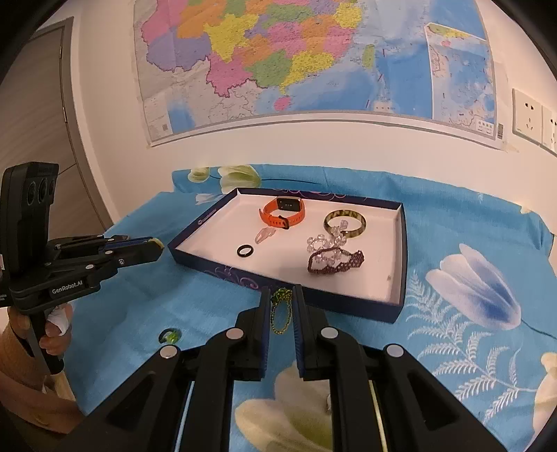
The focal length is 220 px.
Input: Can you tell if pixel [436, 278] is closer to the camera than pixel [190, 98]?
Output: yes
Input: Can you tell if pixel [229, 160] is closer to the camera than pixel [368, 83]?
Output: no
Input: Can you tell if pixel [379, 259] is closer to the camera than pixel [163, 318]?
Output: no
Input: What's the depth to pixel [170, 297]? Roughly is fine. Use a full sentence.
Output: The camera sees pixel [170, 297] at a depth of 23 centimetres.
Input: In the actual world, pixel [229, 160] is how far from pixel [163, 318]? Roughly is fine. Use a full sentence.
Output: distance from pixel [229, 160] to pixel [163, 318] is roughly 40 centimetres
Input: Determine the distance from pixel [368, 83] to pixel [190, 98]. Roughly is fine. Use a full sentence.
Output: The 3D distance between pixel [368, 83] and pixel [190, 98] comes to 42 centimetres.
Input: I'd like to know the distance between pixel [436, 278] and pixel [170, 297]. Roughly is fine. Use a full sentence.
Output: Measured in 3D, the distance from pixel [436, 278] to pixel [170, 297] is 32 centimetres.
